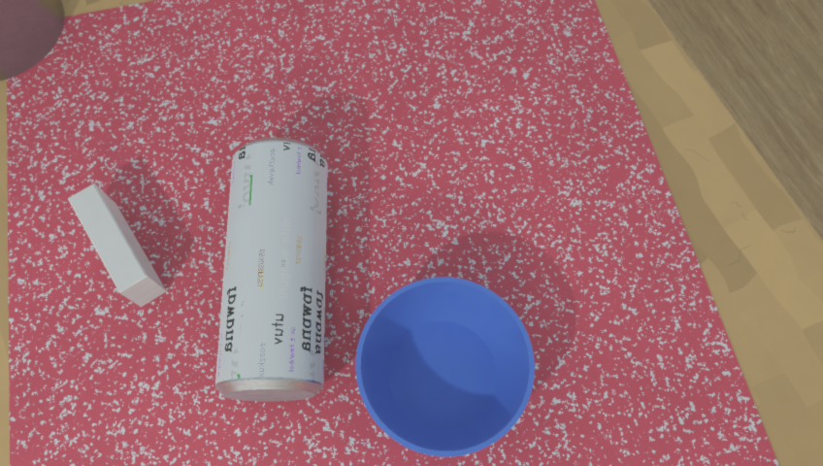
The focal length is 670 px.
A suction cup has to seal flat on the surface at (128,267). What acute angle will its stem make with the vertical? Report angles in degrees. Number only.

0

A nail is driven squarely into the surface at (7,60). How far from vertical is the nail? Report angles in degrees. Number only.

87

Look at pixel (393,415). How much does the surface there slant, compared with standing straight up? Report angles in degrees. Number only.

30

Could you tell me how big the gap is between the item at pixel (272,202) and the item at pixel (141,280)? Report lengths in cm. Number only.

4

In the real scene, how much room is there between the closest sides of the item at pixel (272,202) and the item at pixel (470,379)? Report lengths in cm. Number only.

2

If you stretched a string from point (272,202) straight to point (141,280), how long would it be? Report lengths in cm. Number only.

8

